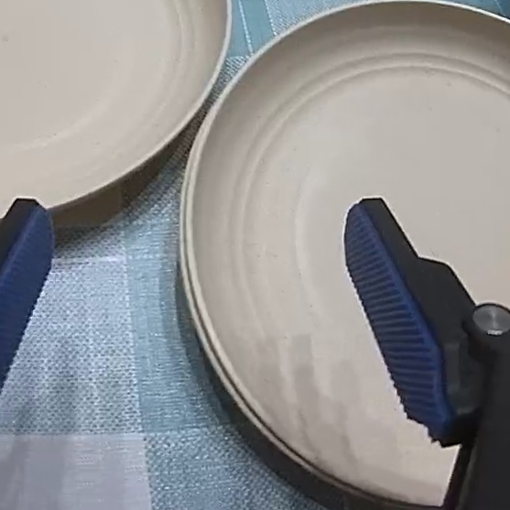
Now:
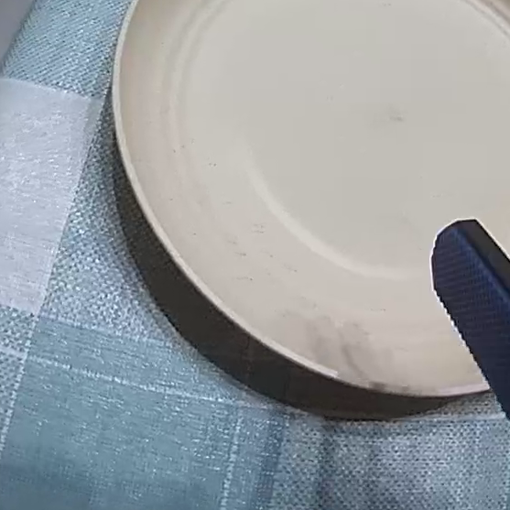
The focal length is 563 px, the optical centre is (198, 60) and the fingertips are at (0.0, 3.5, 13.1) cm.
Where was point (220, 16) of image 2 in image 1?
out of view
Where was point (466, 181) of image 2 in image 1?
[74, 69]
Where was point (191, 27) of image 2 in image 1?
out of view
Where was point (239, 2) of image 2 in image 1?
out of view
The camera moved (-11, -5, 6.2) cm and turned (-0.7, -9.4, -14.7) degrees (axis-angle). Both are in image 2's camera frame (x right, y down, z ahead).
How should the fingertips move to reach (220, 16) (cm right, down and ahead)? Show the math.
In image 1: out of view, so can't triangulate
Estimated depth ≈ 20.4 cm
Right of the camera = (x − centre x) × depth / focal length = (220 − 198) × 20.4 / 563 = 0.8 cm
Down from the camera = (y − centre y) × depth / focal length = (16 − 60) × 20.4 / 563 = -1.6 cm
Offset = (right, down, depth) − fingertips = (0.8, -1.6, 20.4) − (0.0, 3.5, 13.1) = (0.8, -5.1, 7.3) cm
Is that point where the fingertips would close? no
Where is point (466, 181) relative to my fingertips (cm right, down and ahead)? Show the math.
In image 1: (74, 69)
Lens distortion: too large to triangulate
Estimated depth ≈ 18.0 cm
Right of the camera ≈ 9.5 cm
Down from the camera ≈ 4.3 cm
Offset = (right, down, depth) − fingertips = (9.5, 4.3, 18.0) − (0.0, 3.5, 13.1) = (9.5, 0.8, 4.9) cm
Is that point where the fingertips would close? no
